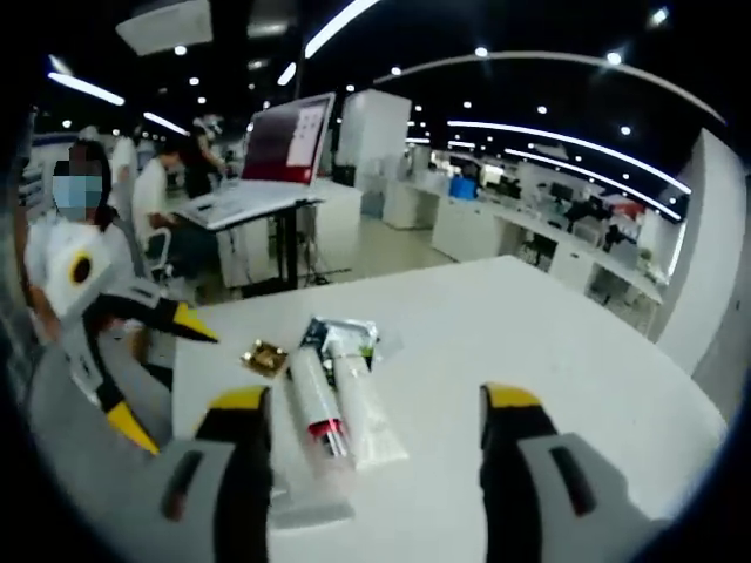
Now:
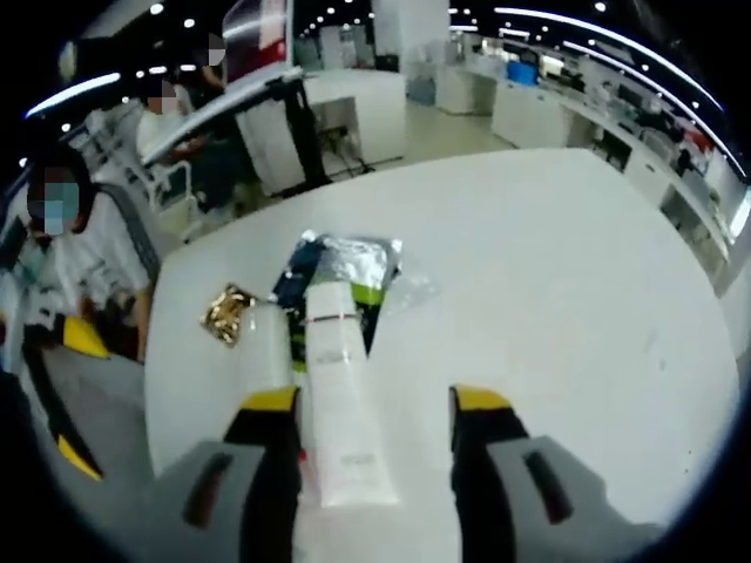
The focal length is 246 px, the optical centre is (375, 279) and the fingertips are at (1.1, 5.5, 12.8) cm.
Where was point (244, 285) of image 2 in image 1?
[270, 341]
